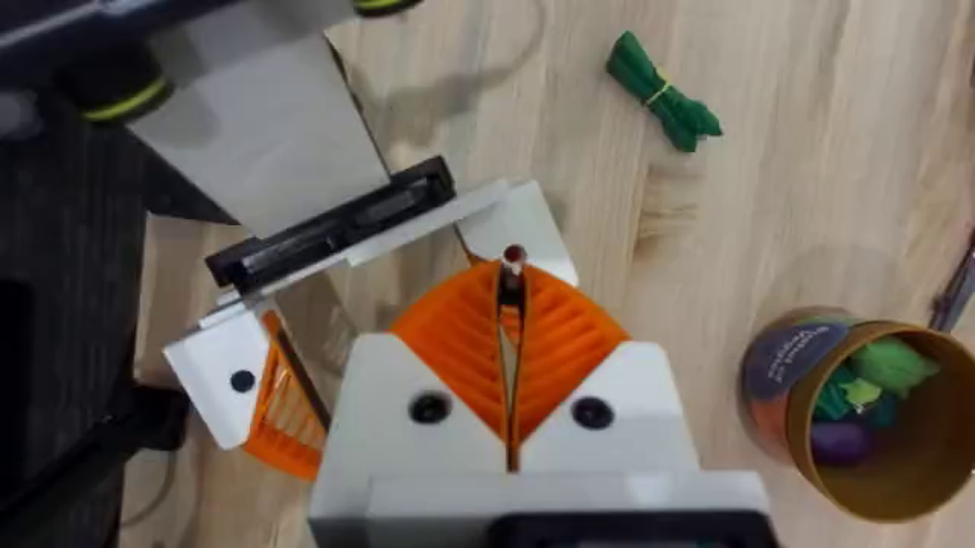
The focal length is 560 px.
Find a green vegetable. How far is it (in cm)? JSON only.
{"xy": [663, 92], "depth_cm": 41.1}
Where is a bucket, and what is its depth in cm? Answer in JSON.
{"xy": [869, 411], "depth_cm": 43.8}
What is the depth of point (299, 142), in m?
0.173
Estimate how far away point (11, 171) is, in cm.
112.9
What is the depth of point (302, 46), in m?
0.146
